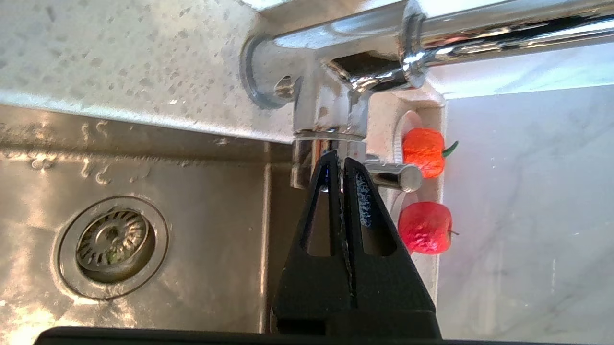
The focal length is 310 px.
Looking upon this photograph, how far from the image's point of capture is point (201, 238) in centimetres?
46.0

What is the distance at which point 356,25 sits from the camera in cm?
18.1

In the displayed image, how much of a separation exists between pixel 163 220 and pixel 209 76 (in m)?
0.282

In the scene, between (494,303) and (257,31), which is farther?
(494,303)

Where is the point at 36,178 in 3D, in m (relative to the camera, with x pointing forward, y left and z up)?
(0.302, 0.263, 0.001)

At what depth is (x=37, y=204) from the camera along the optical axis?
0.303m

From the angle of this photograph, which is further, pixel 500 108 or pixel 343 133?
pixel 500 108

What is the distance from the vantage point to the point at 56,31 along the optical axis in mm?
132

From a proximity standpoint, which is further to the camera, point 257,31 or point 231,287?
point 231,287

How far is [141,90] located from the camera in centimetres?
16.3

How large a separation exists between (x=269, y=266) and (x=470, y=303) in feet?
1.077

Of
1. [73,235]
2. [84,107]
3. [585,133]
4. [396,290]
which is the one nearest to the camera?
[396,290]

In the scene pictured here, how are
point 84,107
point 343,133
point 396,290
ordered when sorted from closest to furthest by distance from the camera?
point 396,290 → point 84,107 → point 343,133

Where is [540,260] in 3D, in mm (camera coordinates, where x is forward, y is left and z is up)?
(440, -329, -114)

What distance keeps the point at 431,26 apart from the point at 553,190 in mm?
393

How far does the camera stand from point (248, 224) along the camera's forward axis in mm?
525

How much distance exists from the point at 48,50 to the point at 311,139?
12.7cm

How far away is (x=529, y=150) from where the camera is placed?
17.69 inches

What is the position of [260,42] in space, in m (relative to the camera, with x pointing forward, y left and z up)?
(0.227, 0.034, 0.099)

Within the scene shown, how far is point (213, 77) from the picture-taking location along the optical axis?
0.200 meters

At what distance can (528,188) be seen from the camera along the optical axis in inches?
17.71

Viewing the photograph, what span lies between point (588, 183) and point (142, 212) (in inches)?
22.98

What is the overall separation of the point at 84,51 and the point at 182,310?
38.1cm
